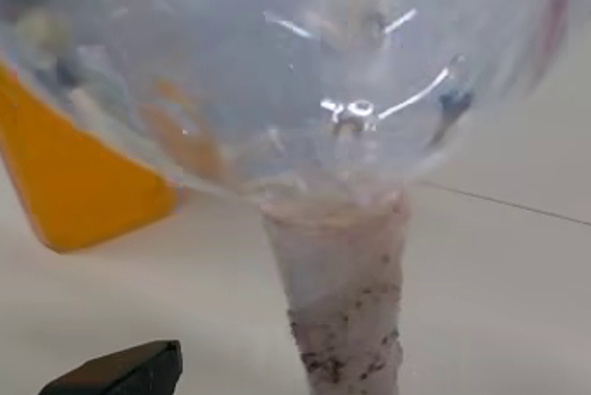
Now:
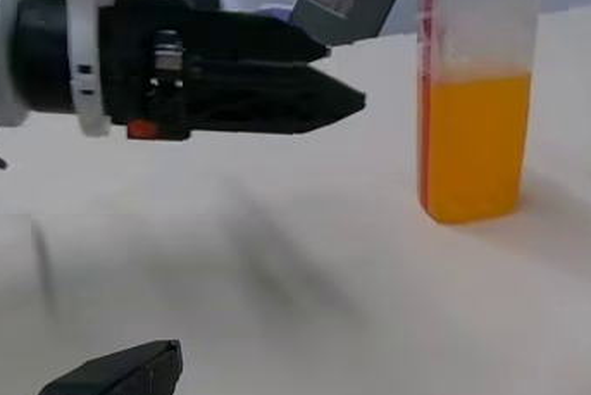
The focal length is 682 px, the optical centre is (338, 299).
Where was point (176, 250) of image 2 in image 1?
out of view
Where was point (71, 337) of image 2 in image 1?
out of view
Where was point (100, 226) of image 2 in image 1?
out of view
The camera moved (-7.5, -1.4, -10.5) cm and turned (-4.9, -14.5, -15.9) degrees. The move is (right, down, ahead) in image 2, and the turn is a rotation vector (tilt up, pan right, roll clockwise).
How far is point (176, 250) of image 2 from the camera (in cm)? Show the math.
Match in image 1: out of view, so can't triangulate
Depth: about 38.7 cm
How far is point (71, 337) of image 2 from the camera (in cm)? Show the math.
Match in image 1: out of view, so can't triangulate
Depth: about 32.6 cm
